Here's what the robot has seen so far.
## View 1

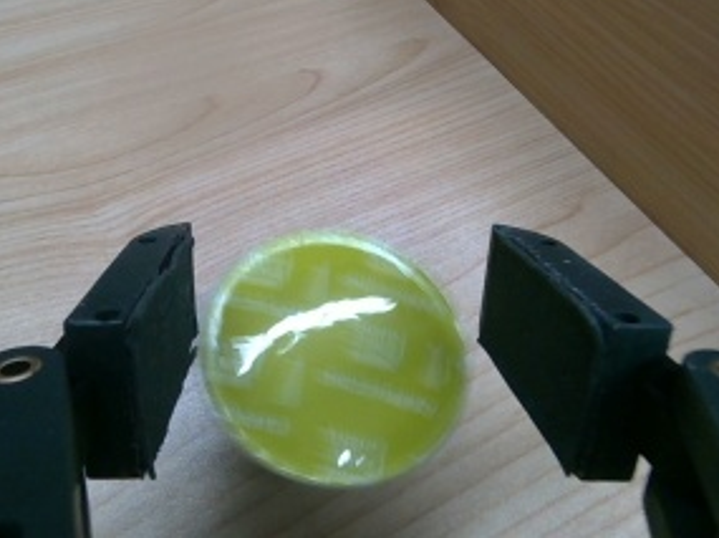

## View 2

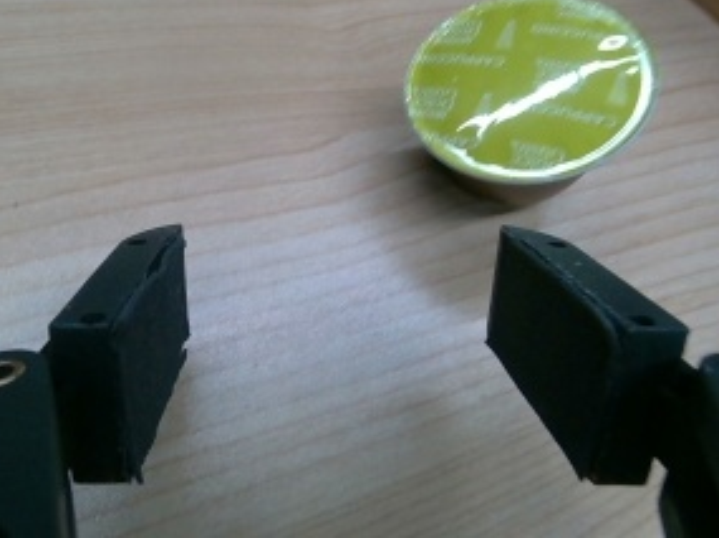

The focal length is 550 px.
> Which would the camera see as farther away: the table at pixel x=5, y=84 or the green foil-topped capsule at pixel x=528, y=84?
table
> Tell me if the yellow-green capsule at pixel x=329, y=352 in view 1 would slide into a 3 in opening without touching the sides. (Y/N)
Y
